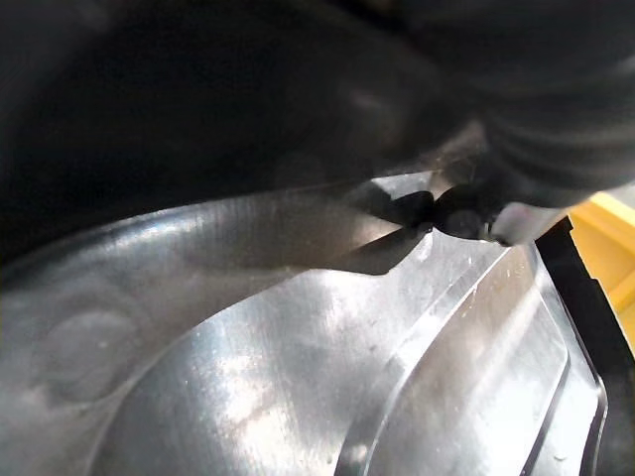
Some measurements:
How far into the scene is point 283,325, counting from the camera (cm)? Looks like 8.6 cm.
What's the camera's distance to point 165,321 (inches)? It's 2.8 in away.
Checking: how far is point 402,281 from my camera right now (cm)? About 11.1 cm.
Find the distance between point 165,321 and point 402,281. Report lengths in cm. About 7.8 cm apart.
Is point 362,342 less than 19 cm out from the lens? Yes.
